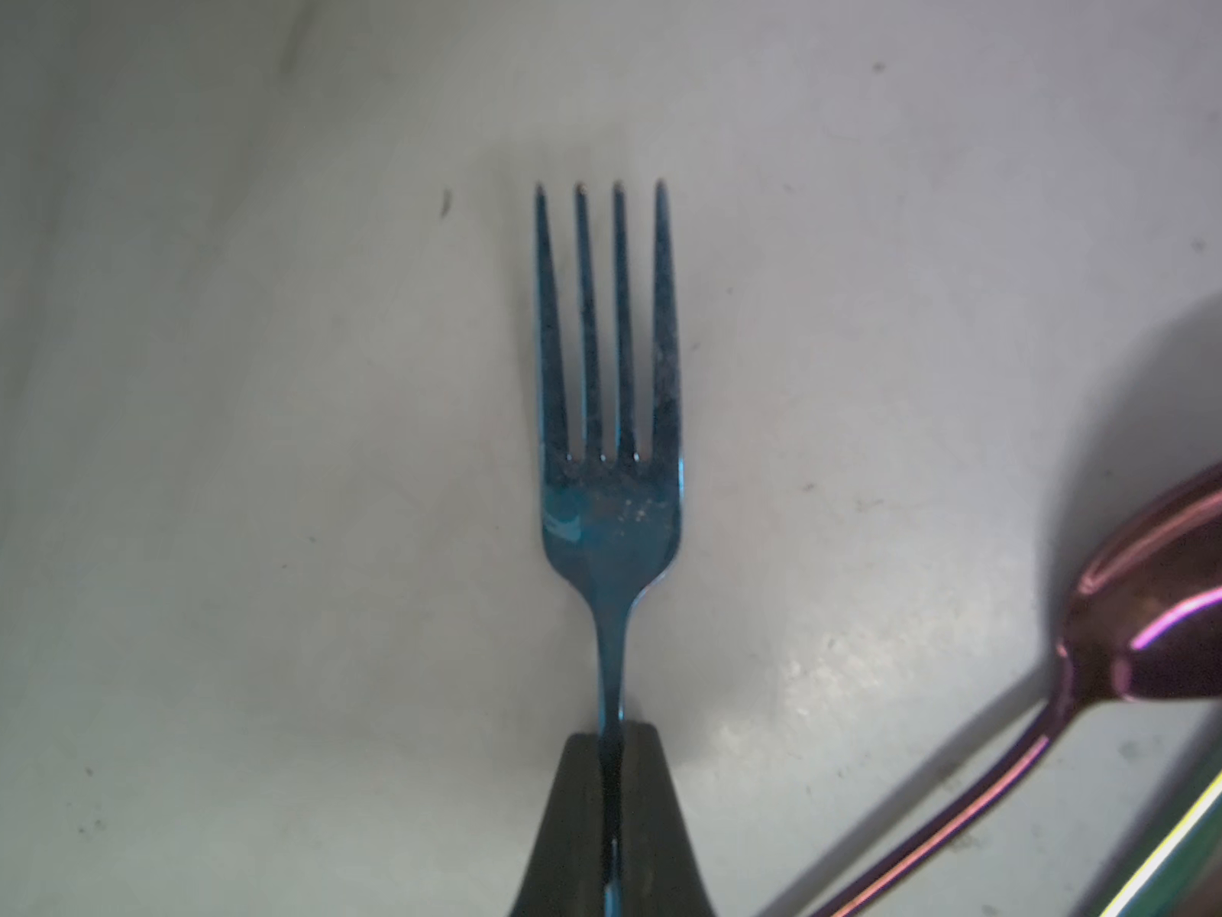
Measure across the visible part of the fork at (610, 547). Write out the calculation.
Real size ≈ 2.2 cm
Edges: (544, 550), (677, 545)
Apparent size = √((677 − 544)² + (550 − 545)²) = 133 px
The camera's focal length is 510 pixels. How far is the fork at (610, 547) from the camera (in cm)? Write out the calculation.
Depth = focal length × real size ÷ apparent size = 510 × 2.2 ÷ 133 = 8.4 cm
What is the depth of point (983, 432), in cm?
7.5
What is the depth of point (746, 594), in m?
0.08
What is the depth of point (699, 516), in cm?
8.2
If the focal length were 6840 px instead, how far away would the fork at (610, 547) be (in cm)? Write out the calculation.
Depth = focal length × real size ÷ apparent size = 6840 × 2.2 ÷ 133 = 113.1 cm
